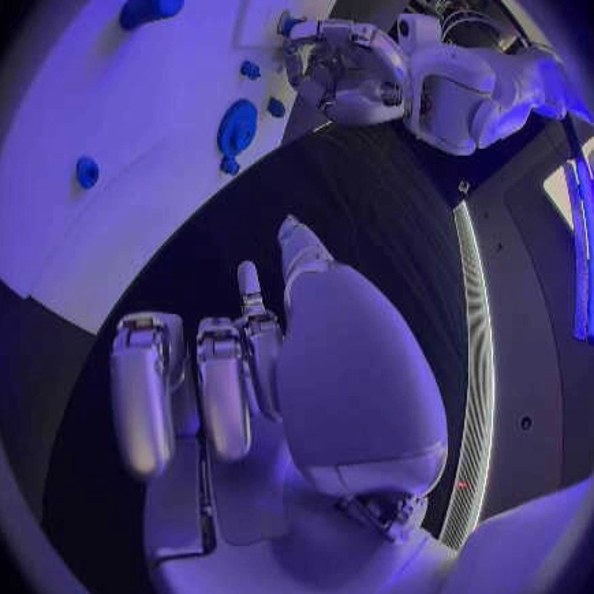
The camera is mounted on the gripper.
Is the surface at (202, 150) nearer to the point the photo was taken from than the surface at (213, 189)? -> yes
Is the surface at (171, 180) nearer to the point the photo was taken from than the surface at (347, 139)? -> yes
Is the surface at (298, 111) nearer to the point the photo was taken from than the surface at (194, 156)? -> no
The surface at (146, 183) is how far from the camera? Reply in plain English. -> I'd estimate 12.0 centimetres.
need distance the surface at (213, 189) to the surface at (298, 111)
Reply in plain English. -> Roughly 21.3 centimetres in a straight line.
